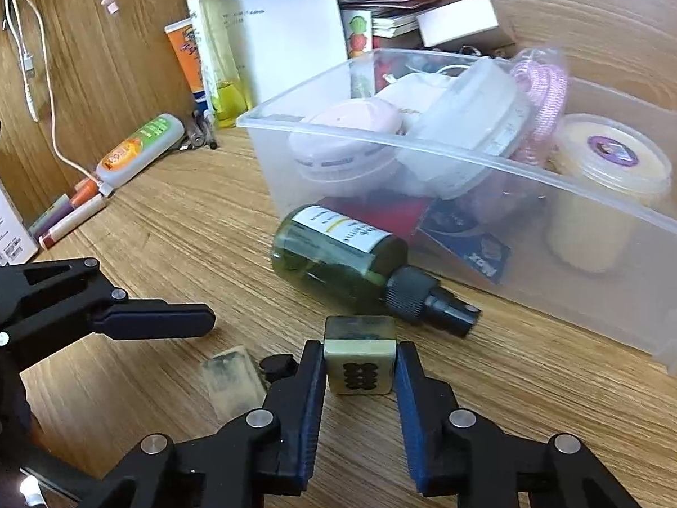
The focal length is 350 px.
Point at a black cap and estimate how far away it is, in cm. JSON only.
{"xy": [416, 298], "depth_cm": 13.4}
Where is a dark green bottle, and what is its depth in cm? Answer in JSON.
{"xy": [341, 260], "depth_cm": 13.9}
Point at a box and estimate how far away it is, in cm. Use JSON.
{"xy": [635, 306], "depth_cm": 11.2}
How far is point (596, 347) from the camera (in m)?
0.135
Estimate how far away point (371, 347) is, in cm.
11.5
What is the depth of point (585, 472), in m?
0.054
